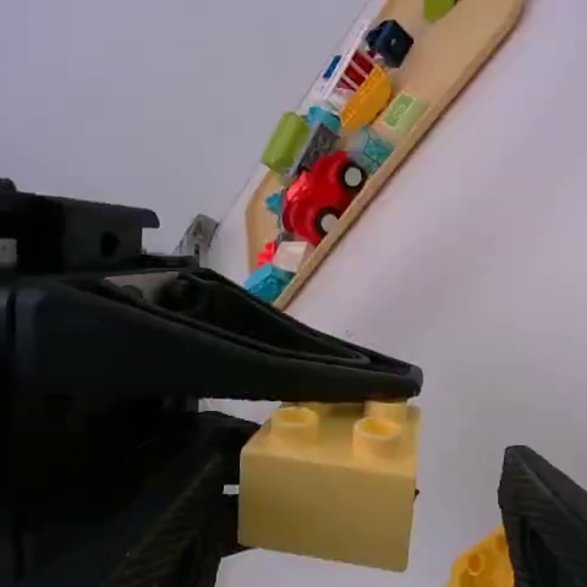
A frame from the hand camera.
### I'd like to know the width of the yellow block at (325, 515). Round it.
3 cm

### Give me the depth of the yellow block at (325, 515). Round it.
9 cm

